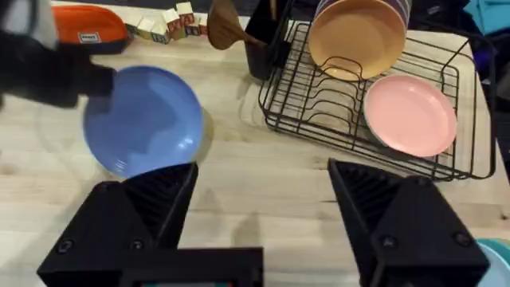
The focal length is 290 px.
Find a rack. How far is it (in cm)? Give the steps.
Position in the image: (356, 119)
Opposite edges: (261, 88), (477, 113)
Span in the image = √((477 - 261)² + (113 - 88)²) = 217 px
True span ≈ 46.3 cm
Distance from the camera = focal length × true span / span in the image = 290 × 46.3 / 217 = 61.9 cm
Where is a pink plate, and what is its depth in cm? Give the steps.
Position in the image: (410, 115)
Opposite edges: (365, 96), (456, 133)
Span in the image = √((456 - 365)² + (133 - 96)²) = 98 px
True span ≈ 18.2 cm
Distance from the camera = focal length × true span / span in the image = 290 × 18.2 / 98 = 53.9 cm
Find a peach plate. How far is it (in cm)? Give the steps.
Position in the image: (355, 36)
Opposite edges: (307, 40), (405, 40)
Span in the image = 405 - 307 = 98 px
True span ≈ 17.8 cm
Distance from the camera = focal length × true span / span in the image = 290 × 17.8 / 98 = 52.7 cm
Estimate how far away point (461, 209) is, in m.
0.540
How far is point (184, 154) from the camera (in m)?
0.489
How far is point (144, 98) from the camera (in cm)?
46.4
